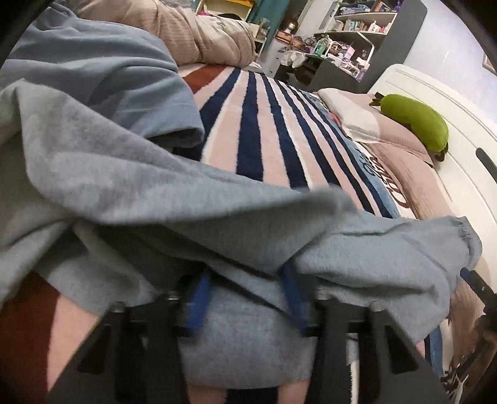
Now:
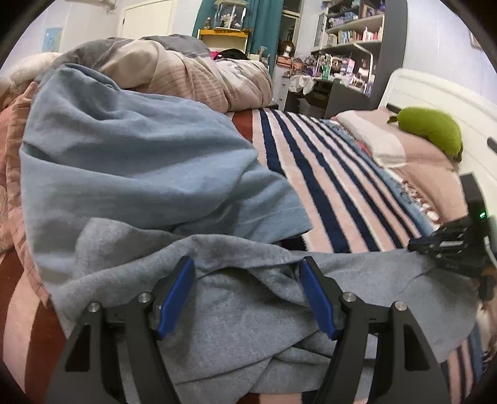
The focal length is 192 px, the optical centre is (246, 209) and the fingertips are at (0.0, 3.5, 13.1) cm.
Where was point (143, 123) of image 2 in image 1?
[69, 31]
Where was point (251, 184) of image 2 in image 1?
[137, 76]
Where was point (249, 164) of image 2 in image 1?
[147, 63]
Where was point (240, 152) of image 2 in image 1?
[148, 58]
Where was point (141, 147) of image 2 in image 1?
[59, 44]
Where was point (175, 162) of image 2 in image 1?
[79, 55]
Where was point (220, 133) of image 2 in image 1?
[132, 41]
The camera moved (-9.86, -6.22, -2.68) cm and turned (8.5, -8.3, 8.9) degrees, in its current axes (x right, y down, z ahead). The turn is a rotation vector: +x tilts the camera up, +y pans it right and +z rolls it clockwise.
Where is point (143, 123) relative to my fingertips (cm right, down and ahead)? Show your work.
Match in image 1: (69, 31)
Lens distortion: too large to triangulate
Estimated depth ~ 12.2 cm
Right of the camera ~ -8.1 cm
Down from the camera ~ -6.7 cm
Offset = (right, down, depth) - fingertips = (-8.1, -6.7, 12.2) - (0.0, 3.5, 13.1) = (-8.1, -10.2, -0.9) cm
Between the fingers? no
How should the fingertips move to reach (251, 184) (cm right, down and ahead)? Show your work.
Match in image 1: (137, 76)
Lens distortion: too large to triangulate
Estimated depth ~ 17.3 cm
Right of the camera = (x - centre x) * depth / focal length = (251 - 246) * 17.3 / 192 = 0.5 cm
Down from the camera = (y - centre y) * depth / focal length = (184 - 209) * 17.3 / 192 = -2.3 cm
Offset = (right, down, depth) - fingertips = (0.5, -2.3, 17.3) - (0.0, 3.5, 13.1) = (0.5, -5.8, 4.2) cm
Between the fingers? no
